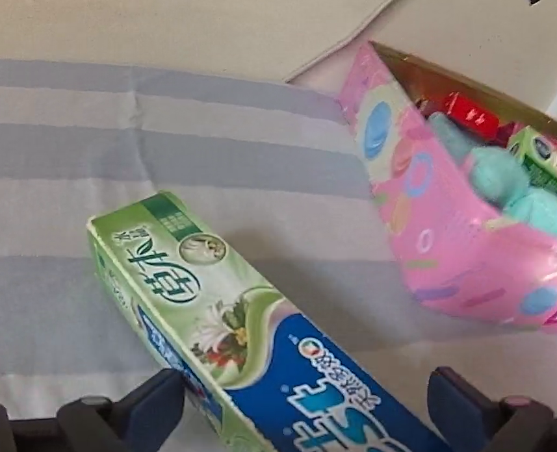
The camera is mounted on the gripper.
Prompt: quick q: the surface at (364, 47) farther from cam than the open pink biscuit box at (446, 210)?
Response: Yep

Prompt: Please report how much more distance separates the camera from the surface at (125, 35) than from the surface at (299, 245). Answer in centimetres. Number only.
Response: 11.7

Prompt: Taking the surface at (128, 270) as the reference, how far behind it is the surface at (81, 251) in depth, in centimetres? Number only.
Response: 5.3

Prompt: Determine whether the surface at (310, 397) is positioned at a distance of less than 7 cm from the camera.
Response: Nope

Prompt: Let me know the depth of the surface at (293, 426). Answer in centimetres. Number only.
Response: 12.2

